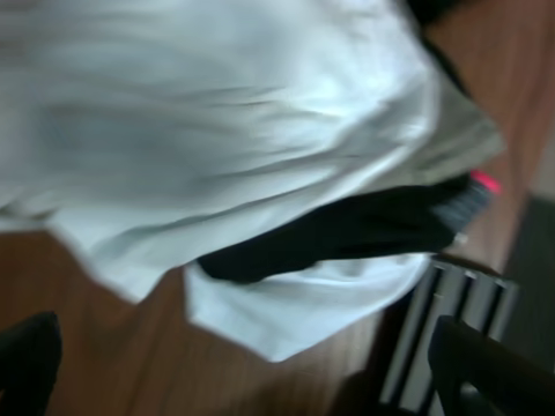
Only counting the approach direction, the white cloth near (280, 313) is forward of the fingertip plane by 0.12 m.
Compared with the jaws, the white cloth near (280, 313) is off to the right.
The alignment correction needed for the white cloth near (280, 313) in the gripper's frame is 0.02 m to the right and 0.09 m down.
